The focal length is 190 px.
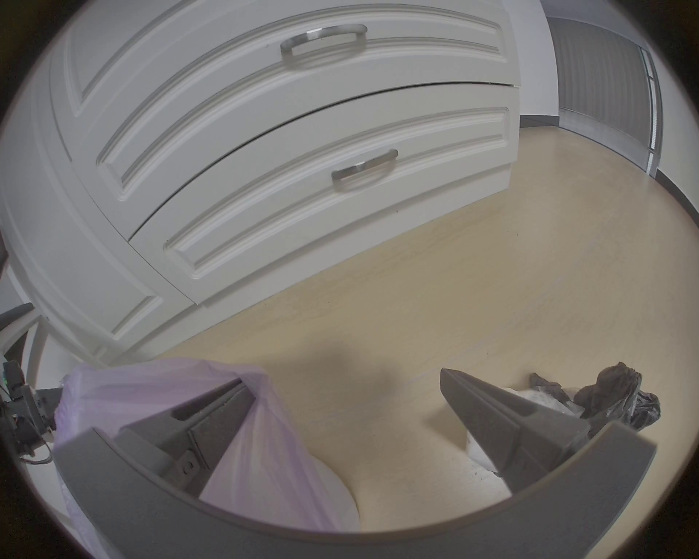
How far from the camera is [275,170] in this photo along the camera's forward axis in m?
0.226

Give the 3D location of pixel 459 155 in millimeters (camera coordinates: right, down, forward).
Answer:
(206, -235, 285)

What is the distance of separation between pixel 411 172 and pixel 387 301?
22.2cm

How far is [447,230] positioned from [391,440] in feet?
1.223

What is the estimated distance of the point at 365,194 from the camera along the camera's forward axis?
29.3 centimetres

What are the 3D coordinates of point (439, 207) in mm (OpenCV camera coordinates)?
(192, -154, 366)

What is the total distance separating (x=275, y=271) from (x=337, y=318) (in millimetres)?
150

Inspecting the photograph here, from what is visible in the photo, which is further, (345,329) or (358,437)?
(345,329)

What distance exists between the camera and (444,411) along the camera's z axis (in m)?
0.175

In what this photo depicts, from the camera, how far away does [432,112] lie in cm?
22.1

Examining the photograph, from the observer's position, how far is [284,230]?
290 mm

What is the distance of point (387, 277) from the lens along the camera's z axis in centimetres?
32.8

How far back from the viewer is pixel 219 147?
179 mm

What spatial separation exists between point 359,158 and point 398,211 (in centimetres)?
13.1

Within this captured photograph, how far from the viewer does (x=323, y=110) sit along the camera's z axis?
0.190 meters

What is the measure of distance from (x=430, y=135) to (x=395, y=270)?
24.0 cm

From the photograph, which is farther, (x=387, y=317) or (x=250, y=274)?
(x=250, y=274)

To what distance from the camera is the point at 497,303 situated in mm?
232

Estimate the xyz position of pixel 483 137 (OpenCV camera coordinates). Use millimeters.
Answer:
(260, -278, 264)

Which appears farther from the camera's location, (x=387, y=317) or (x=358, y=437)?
(x=387, y=317)

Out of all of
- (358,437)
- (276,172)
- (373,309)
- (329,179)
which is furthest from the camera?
(373,309)

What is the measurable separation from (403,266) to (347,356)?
0.592 feet

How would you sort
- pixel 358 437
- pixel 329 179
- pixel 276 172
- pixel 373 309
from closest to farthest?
pixel 358 437 < pixel 276 172 < pixel 329 179 < pixel 373 309
